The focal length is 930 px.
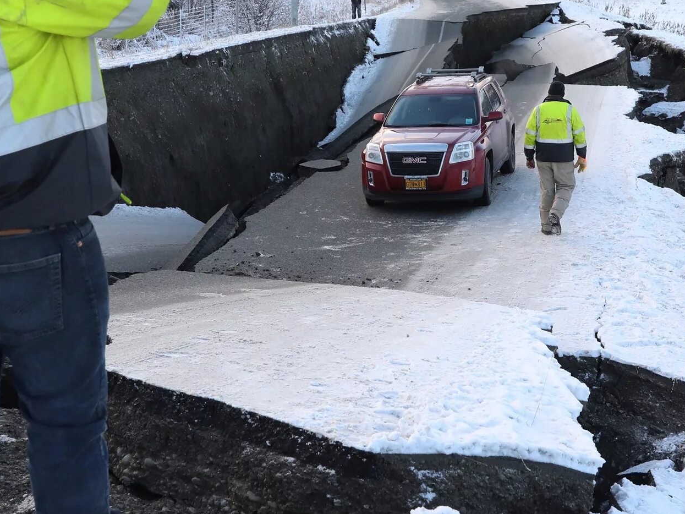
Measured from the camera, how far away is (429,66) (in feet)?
84.1

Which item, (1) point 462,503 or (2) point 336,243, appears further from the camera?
(2) point 336,243

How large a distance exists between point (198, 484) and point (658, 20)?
36684mm

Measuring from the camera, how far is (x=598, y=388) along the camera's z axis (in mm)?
6714

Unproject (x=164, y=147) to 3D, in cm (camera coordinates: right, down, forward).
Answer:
(-243, -152, 1289)

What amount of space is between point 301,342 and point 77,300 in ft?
12.1

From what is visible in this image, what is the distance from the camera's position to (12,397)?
5.22 metres

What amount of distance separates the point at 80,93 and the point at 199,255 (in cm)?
842

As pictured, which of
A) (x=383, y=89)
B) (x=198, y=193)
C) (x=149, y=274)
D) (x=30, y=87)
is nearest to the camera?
(x=30, y=87)

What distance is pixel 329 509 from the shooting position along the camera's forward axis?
4190 mm

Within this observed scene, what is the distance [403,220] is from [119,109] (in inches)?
155

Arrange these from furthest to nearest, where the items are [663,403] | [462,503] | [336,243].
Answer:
[336,243] → [663,403] → [462,503]

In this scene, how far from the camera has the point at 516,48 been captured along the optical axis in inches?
1235

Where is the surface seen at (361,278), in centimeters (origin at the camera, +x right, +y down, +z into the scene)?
(21, 21, 994)

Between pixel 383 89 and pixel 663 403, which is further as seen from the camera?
pixel 383 89

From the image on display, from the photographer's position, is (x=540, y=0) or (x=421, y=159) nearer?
(x=421, y=159)

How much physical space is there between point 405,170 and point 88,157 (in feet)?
33.6

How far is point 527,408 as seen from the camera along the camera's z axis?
5.05 metres

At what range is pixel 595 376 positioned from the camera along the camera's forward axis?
6.78 meters

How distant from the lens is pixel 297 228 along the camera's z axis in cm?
1217

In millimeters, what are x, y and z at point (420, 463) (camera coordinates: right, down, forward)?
(360, 934, 4332)

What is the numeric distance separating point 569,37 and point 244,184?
1811 centimetres

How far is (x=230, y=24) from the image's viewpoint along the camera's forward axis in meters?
40.5
